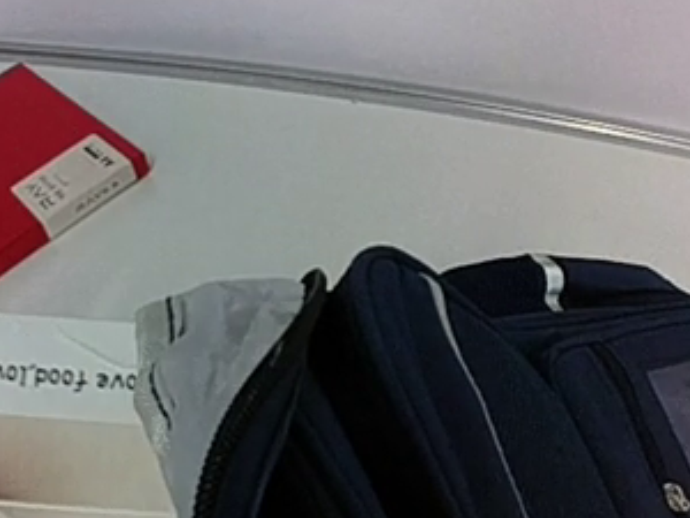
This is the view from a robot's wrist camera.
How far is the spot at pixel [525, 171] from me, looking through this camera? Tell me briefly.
Maybe 0.560 m.

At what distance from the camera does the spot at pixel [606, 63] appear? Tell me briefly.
Maybe 0.578 m.

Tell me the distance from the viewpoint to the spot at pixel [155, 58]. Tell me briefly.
About 0.702 m from the camera.

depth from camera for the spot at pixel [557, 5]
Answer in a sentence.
It's about 0.554 m away.

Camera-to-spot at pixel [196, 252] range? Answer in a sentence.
I'd estimate 0.532 m.

